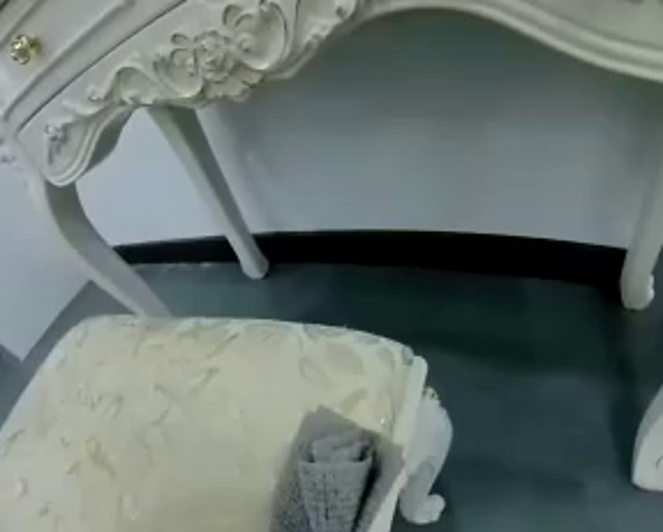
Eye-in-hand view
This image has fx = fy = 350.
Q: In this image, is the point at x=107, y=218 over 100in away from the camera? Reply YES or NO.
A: NO.
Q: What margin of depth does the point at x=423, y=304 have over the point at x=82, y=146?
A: 15.5in.
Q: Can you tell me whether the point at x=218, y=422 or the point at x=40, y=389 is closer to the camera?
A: The point at x=218, y=422.
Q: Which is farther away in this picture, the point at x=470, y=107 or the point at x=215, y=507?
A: The point at x=470, y=107.
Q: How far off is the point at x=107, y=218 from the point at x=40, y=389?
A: 50.1in.
